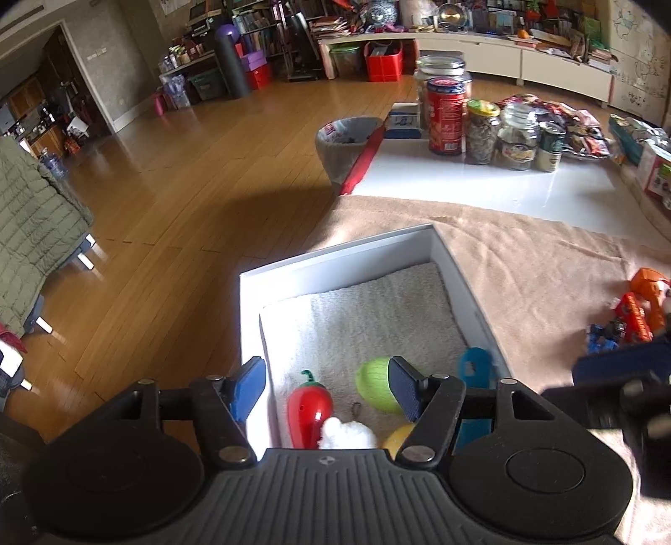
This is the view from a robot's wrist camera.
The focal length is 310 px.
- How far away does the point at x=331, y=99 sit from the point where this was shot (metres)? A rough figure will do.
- 1.7 m.
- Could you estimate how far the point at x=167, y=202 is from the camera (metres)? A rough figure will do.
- 1.3 m.
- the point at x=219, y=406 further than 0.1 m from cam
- No.
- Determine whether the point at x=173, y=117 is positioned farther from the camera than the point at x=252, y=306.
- Yes.
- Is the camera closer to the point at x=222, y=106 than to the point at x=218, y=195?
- No.
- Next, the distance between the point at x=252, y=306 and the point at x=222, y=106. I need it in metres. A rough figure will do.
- 2.6 m.
